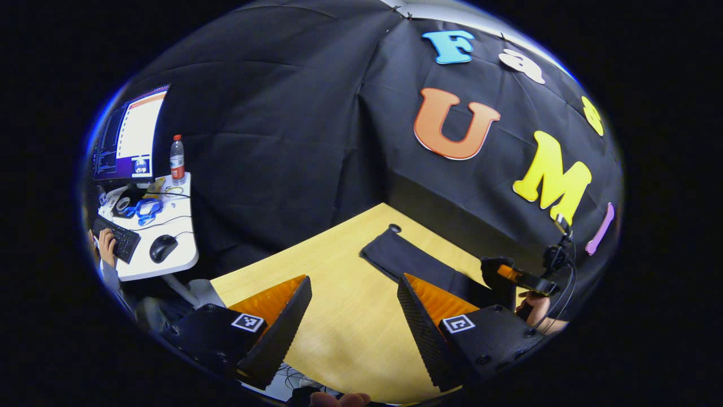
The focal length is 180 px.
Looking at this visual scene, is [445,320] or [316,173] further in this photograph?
[316,173]

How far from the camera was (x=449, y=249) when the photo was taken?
13.24 inches

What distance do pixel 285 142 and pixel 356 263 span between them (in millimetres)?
283

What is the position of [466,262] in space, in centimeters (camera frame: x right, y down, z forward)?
(22.0, 13.1, 31.1)

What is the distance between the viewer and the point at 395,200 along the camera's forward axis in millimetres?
408

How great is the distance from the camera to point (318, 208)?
17.38 inches

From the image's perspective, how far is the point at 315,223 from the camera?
0.457 m

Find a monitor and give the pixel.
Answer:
(127, 135)

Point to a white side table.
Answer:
(169,260)

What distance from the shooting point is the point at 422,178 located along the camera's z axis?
1.127 ft

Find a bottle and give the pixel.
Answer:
(177, 161)

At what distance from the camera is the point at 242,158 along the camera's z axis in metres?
0.280

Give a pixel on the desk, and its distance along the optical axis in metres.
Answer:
[344,316], 0.155 metres

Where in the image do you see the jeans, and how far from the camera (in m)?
(412, 263), 0.256 m

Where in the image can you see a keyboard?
(121, 245)

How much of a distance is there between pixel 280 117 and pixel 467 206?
16.17 inches

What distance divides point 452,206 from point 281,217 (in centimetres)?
37.7

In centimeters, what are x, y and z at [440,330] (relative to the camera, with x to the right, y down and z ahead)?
(3.9, 6.7, 6.0)

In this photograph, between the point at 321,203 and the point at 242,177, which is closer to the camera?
the point at 242,177

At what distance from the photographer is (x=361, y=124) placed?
1.212 ft

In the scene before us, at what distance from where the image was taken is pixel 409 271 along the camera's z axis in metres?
0.237

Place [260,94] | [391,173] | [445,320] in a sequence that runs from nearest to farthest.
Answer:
[445,320] → [260,94] → [391,173]

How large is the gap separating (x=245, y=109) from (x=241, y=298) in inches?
13.02
